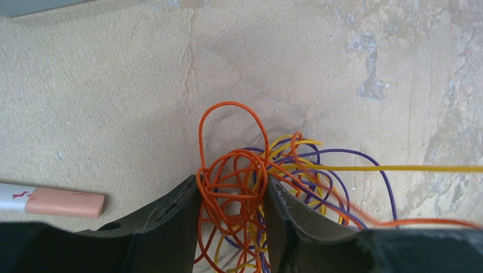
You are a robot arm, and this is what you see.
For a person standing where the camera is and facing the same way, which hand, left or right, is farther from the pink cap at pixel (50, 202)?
right
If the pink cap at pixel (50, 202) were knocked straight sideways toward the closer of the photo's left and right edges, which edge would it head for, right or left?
left
